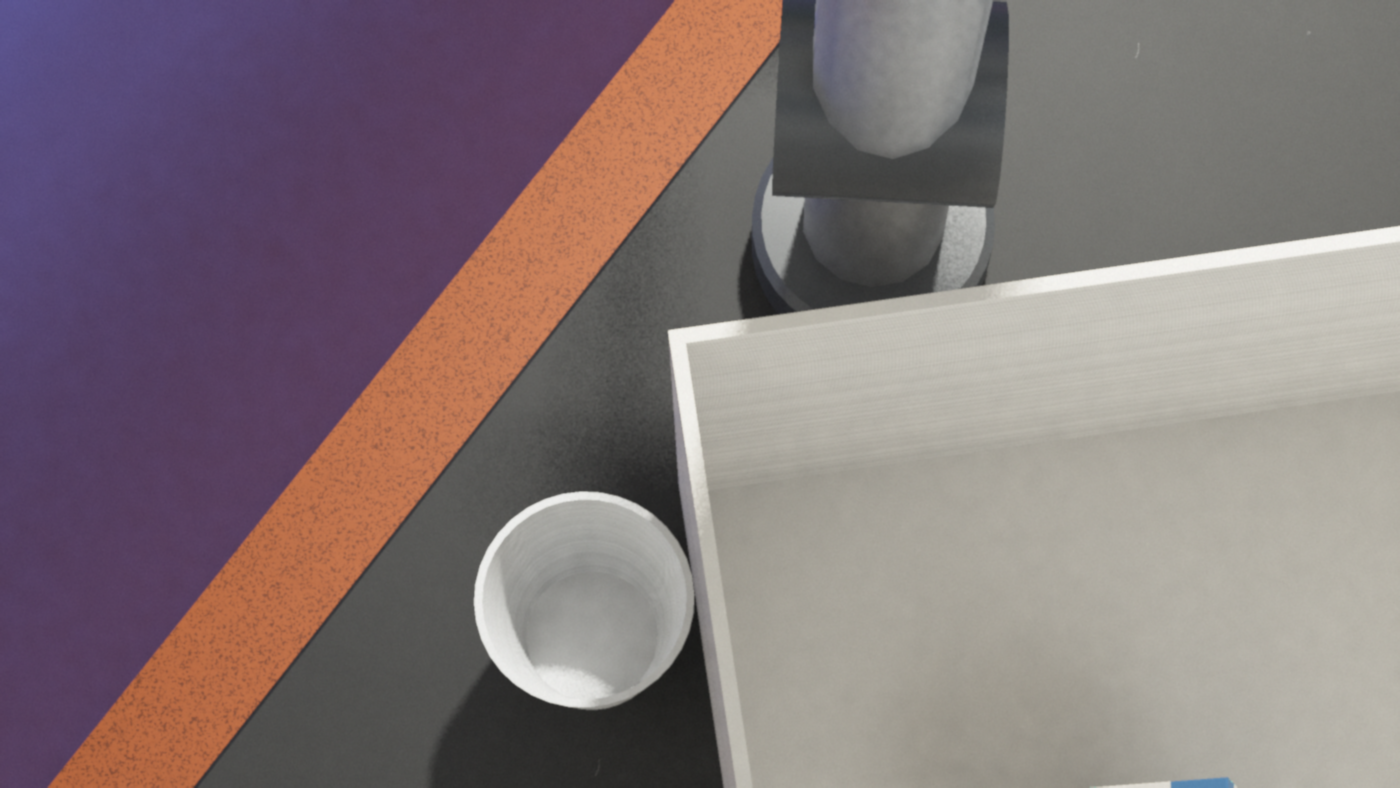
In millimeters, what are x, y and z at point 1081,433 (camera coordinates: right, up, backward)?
(160, -17, -1359)

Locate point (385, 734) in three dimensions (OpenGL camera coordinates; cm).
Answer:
(-12.9, -14.0, -133.7)

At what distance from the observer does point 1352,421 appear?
4.483 ft

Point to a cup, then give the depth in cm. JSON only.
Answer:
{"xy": [584, 600], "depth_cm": 134.8}

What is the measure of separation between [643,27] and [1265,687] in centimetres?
91.4

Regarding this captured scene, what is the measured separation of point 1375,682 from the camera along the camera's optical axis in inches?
52.59

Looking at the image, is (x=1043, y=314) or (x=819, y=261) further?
(x=819, y=261)

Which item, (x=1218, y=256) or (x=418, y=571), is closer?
(x=1218, y=256)

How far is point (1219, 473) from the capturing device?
1.36 metres

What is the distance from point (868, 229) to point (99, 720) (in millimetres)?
904

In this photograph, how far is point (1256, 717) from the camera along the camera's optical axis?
133.2 cm

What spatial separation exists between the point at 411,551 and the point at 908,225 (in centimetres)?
25.4

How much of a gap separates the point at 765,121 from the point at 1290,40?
232mm

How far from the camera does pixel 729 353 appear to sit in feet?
3.85

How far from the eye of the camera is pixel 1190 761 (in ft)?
4.36

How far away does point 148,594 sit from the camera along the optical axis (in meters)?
1.95

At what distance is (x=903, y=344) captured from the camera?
119.4cm

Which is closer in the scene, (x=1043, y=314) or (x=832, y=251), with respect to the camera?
(x=1043, y=314)
